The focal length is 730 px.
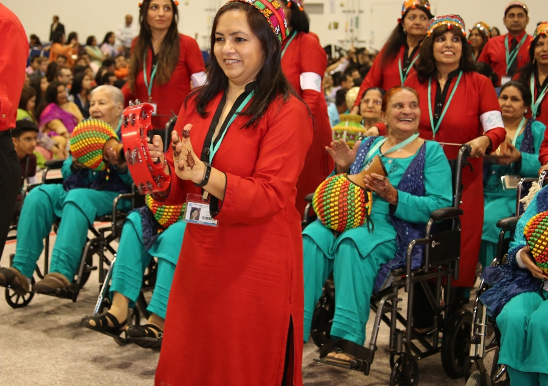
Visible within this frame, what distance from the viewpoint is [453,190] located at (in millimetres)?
3368

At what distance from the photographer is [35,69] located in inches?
409

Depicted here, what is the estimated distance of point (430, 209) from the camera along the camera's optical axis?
3.18m

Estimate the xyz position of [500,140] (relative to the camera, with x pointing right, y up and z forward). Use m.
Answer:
(1.09, 0.25, 3.56)

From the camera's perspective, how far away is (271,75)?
5.90ft

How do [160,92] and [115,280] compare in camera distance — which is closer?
[115,280]

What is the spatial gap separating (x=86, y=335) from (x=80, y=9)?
14166 mm

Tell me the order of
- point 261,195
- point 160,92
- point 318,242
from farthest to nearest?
1. point 160,92
2. point 318,242
3. point 261,195

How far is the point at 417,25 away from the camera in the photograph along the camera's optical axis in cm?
429

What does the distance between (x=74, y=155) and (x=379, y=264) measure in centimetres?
171

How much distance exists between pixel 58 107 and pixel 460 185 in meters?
5.34

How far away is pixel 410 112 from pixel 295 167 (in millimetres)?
1629

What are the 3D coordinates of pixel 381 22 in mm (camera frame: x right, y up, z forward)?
(2017, 3192, 13770)

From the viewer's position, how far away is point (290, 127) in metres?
1.76

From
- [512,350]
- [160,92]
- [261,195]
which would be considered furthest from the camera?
[160,92]

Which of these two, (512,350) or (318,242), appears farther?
(318,242)

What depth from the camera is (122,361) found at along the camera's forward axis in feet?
11.3

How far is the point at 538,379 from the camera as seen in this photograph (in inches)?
106

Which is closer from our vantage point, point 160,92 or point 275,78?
point 275,78

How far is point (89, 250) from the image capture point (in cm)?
371

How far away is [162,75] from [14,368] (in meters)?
1.74

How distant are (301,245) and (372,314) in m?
2.85

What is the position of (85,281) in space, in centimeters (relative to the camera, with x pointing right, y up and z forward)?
(-100, -47, 389)
